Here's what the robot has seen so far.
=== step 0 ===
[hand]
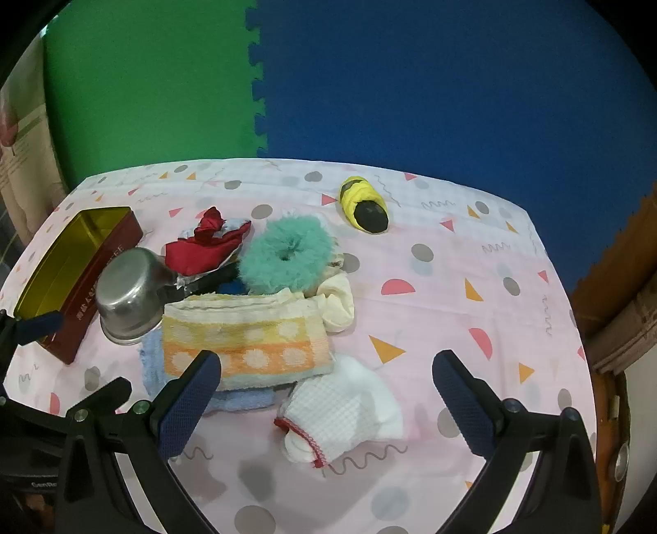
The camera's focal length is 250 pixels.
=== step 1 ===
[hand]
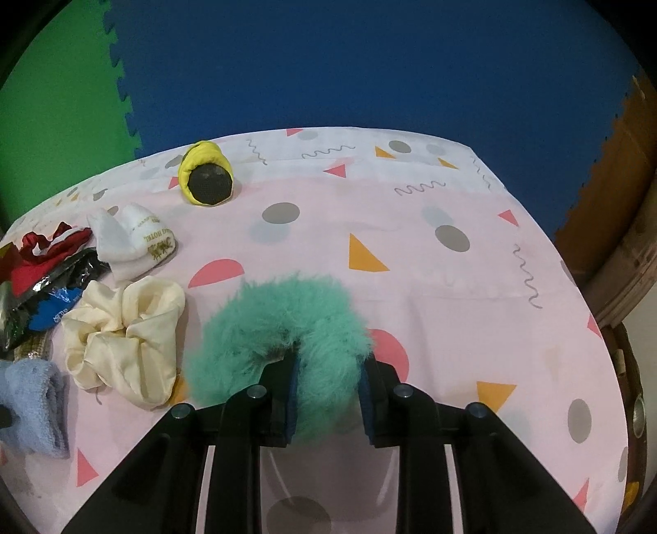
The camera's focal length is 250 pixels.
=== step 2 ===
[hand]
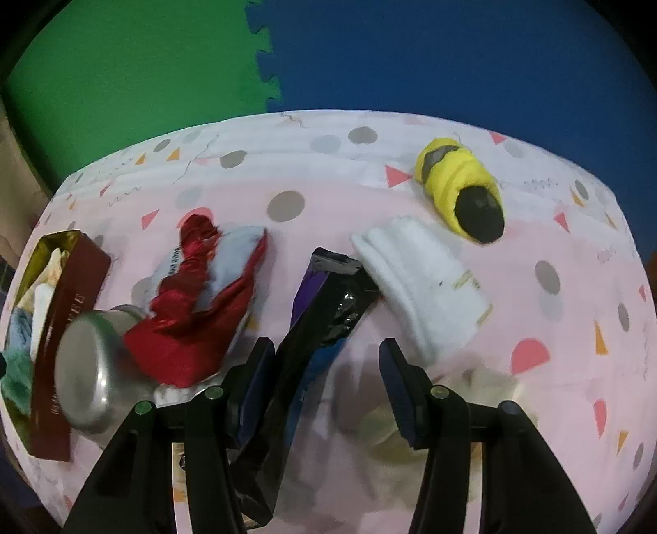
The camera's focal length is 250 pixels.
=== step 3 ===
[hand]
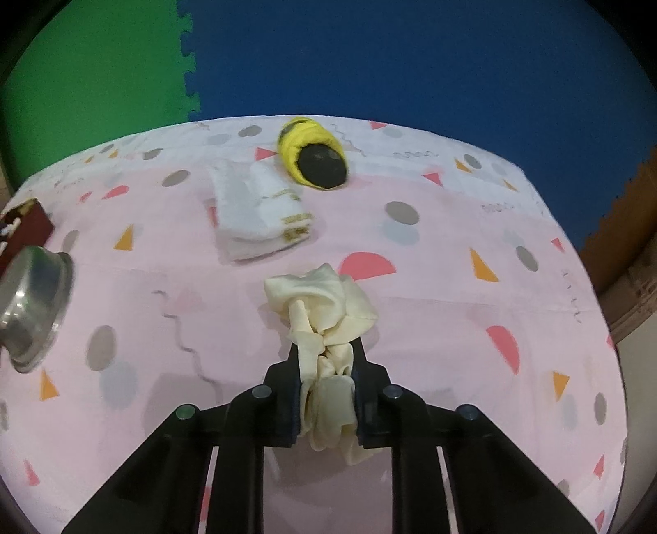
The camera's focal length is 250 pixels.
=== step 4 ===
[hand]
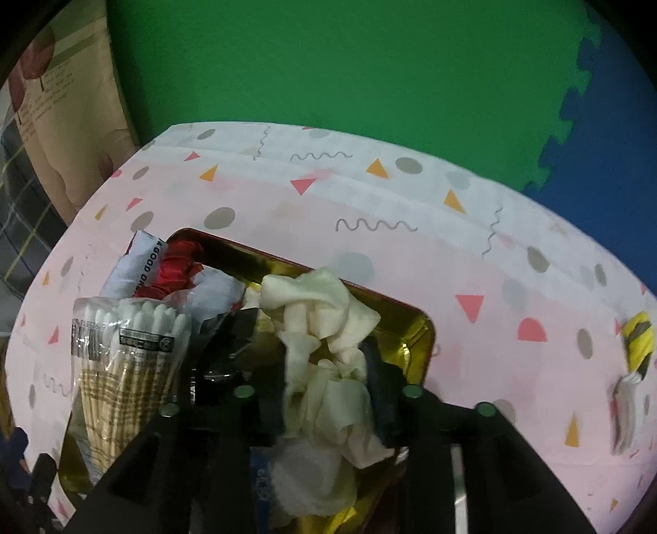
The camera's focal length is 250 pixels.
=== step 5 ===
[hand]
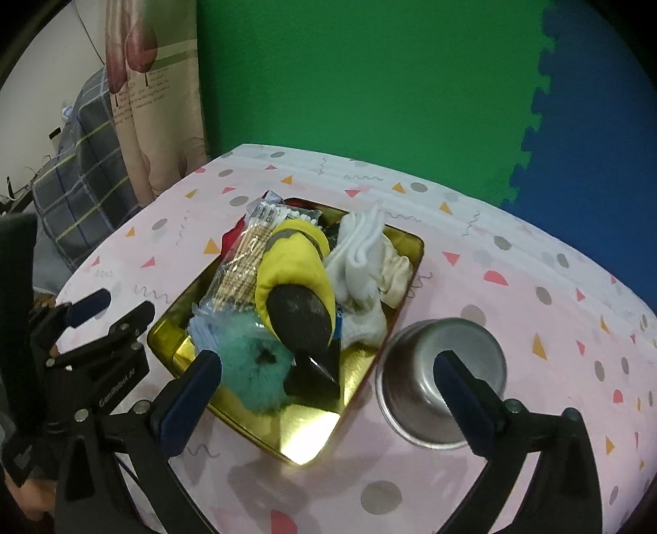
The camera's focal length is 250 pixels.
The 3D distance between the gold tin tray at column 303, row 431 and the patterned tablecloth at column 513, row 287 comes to 29.1 centimeters.
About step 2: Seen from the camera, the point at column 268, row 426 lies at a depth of 8.5 centimeters.
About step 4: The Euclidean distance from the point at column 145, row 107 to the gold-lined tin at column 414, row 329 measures 68.9 centimeters.
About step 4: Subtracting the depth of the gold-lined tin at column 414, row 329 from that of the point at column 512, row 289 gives 4.8 centimeters.
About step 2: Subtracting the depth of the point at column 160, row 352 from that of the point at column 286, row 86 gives 14.3 centimeters.
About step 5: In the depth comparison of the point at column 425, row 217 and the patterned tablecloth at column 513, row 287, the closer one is the patterned tablecloth at column 513, row 287.
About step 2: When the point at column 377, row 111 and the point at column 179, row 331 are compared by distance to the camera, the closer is the point at column 179, row 331.
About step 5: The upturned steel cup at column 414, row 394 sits 16.2 centimeters from the camera.
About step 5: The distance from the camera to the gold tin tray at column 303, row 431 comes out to 17.6 centimeters.
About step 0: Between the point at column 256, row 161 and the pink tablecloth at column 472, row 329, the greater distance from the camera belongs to the point at column 256, row 161.
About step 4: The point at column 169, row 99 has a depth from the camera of 34.7 centimeters.
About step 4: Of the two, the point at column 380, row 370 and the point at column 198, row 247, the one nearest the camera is the point at column 380, row 370.
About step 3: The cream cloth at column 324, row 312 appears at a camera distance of 10.3 centimeters.
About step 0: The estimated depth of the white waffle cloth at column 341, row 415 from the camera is 15.9 centimeters.
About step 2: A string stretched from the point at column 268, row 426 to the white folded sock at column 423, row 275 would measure 9.8 centimeters.
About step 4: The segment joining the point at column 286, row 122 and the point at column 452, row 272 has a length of 30.4 centimeters.
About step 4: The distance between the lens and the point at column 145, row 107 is 37.9 centimeters.
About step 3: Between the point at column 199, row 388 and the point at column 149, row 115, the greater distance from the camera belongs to the point at column 149, row 115.
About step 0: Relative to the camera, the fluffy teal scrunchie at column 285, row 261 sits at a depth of 21.7 centimeters.
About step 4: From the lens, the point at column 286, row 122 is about 31.7 centimeters away.
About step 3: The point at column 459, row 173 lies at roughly 26.3 centimeters from the camera.
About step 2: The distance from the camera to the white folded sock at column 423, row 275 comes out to 12.0 centimeters.
